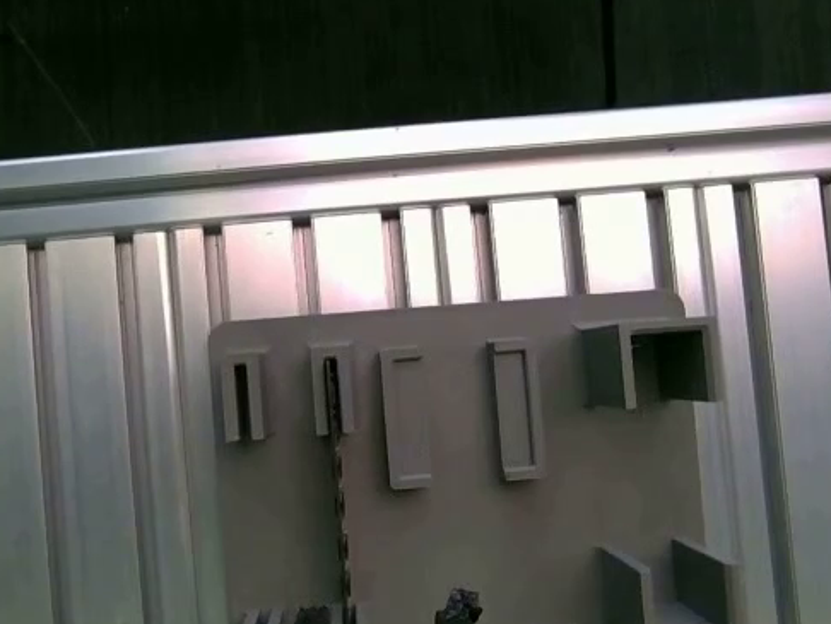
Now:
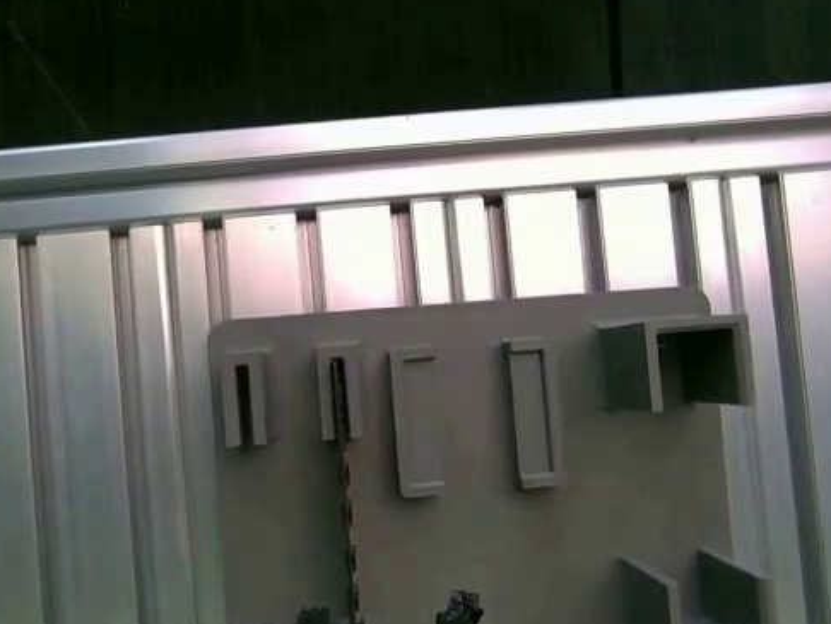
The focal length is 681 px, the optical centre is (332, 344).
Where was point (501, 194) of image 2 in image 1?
[487, 201]
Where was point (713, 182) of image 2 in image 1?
[688, 190]
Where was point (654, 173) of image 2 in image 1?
[631, 182]
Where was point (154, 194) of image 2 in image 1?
[156, 201]
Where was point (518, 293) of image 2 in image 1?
[503, 296]
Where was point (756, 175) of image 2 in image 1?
[729, 183]
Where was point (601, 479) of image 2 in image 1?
[580, 472]
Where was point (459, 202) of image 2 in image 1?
[446, 209]
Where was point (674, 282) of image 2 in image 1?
[651, 286]
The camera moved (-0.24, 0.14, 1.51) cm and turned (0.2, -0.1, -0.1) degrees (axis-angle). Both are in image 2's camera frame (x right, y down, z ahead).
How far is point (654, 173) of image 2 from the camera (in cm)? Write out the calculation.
Match in image 1: (631, 182)
Lens distortion: small
Without the rotation = (631, 182) rotated by (-0.2, 0.1, 0.1) degrees = (632, 185)
Disparity in x = 632 - 654 = -22 px
Pixels from centre = 632 - 332 = 300 px
Depth = (focal length * move right - pixels from centre * move ahead) / disparity = (681 * (-0.24) - 300 * 1.51) / (-22) = (-163.44 - 453) / (-22) = -616.44 / (-22) = 28.0 cm
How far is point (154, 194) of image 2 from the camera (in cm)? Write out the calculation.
Match in image 1: (156, 201)
Lens distortion: small
Without the rotation = (156, 201) rotated by (-0.2, 0.1, 0.1) degrees = (158, 203)
Disparity in y = 203 - 194 = 9 px, too small to triangulate
Depth: about 28.4 cm
